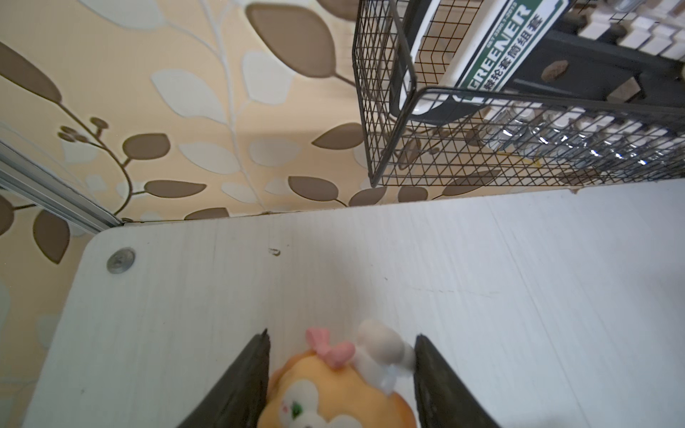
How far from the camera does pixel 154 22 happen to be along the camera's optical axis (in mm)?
227

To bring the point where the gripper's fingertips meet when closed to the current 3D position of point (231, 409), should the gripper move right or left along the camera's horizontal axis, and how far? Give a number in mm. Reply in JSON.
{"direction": "left", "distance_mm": 26}

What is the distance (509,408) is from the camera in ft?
0.358

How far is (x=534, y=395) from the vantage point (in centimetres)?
11.2

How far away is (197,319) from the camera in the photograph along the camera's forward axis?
0.376 feet

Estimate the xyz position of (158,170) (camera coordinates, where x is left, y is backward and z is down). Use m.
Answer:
(0.298, -0.389, -0.065)

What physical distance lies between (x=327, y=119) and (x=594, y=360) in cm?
32.4

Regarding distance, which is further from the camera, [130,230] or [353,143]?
[353,143]

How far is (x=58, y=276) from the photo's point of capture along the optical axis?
41.4 cm

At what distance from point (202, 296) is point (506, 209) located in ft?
0.614

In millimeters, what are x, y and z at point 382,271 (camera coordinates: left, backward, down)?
(-23, -132, 30)

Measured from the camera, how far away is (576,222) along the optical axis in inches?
6.18

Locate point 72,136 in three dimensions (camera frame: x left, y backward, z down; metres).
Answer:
(0.365, -0.324, -0.097)

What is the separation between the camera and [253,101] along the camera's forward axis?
30.3 cm

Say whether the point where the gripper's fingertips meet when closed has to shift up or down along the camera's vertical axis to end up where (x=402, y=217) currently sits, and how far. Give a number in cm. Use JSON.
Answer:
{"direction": "up", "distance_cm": 4.8}

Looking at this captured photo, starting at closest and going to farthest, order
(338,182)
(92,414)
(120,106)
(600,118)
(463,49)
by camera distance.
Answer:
(92,414) < (463,49) < (600,118) < (120,106) < (338,182)

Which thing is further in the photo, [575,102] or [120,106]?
[120,106]

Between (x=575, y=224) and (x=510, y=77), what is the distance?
10.3 centimetres

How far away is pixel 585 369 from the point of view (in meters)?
0.119

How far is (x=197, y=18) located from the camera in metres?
0.227

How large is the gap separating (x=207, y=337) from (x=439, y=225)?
13.7 centimetres

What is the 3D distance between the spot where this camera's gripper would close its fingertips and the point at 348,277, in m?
0.039

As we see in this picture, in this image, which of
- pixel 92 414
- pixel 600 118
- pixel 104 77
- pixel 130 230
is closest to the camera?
pixel 92 414

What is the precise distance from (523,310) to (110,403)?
19.7 cm

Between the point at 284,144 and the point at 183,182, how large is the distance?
20.2cm

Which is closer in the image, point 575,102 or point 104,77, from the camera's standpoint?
point 575,102

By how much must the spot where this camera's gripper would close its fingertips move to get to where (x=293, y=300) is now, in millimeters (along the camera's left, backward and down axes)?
(25, -27, -9)
